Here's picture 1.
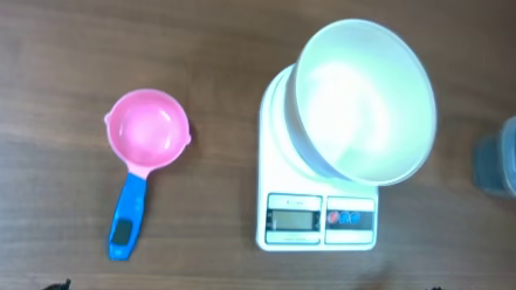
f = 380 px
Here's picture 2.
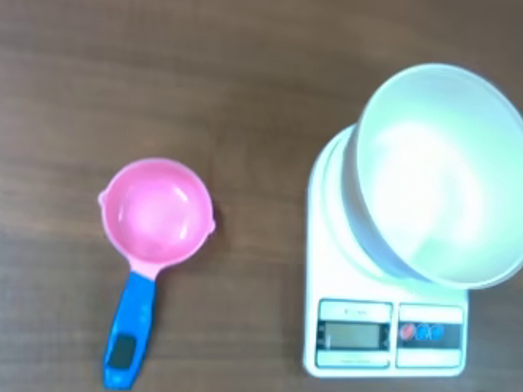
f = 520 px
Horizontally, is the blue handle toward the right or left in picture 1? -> Left
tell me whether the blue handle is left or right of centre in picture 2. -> Left
